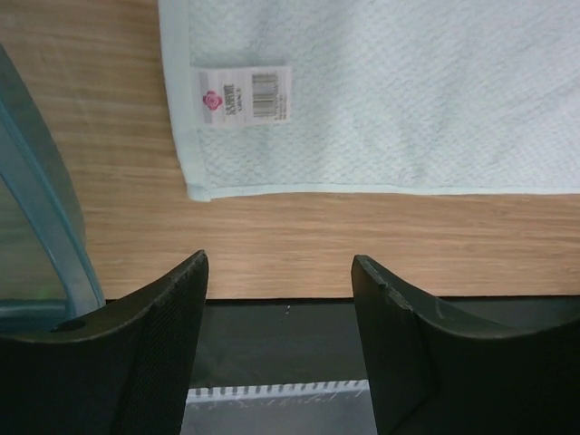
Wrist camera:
(1) On which side, left or right, of the fingers is the white tag at (232, 97)? Answer in a sentence.
Solution: The white tag at (232, 97) is positioned to the gripper's left.
(2) Would the hand remain short of the white tag at (232, 97) following a 0.04 m forward move along its axis? True or false?
Solution: True
